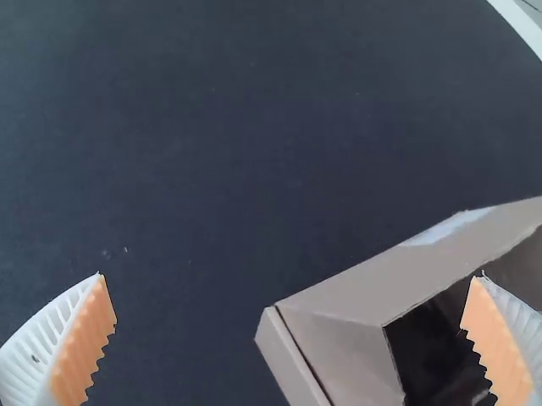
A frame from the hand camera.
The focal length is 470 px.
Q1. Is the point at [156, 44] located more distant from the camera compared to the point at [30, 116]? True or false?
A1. true

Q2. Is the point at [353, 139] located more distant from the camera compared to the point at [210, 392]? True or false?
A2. true

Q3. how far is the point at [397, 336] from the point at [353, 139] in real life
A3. 212 mm

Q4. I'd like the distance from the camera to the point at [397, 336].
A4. 364 mm

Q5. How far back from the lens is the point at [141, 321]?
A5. 349 mm

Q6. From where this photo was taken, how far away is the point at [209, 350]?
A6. 347 mm

